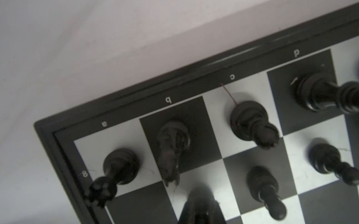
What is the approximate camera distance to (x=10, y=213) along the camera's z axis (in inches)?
5.62

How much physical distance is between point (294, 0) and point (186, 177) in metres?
0.12

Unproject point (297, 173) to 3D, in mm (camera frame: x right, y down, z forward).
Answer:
(69, 34, 102)

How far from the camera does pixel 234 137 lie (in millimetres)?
101

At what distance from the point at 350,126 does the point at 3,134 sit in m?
0.21

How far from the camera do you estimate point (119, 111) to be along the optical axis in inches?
4.04

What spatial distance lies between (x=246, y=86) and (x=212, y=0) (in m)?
0.05

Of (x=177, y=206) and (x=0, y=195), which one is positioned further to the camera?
(x=0, y=195)

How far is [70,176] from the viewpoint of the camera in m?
0.11

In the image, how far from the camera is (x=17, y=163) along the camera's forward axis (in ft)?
0.44

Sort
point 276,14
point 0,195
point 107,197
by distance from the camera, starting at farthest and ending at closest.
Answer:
1. point 0,195
2. point 276,14
3. point 107,197

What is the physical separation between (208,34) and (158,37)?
3.0 cm

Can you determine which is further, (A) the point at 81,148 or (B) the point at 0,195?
(B) the point at 0,195

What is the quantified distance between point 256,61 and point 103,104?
81 mm

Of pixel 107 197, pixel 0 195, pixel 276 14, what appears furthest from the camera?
pixel 0 195

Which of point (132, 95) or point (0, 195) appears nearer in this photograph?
point (132, 95)

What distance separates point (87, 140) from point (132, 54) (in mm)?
52

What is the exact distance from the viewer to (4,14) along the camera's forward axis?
0.388 ft

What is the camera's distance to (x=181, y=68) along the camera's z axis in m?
0.10

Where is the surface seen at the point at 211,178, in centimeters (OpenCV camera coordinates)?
(1.9, 3.5, 10.6)

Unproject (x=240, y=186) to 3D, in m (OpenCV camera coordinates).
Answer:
(0.036, 0.040, 0.106)

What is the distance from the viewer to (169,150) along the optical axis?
0.248 ft

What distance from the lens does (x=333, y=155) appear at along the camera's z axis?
0.09m
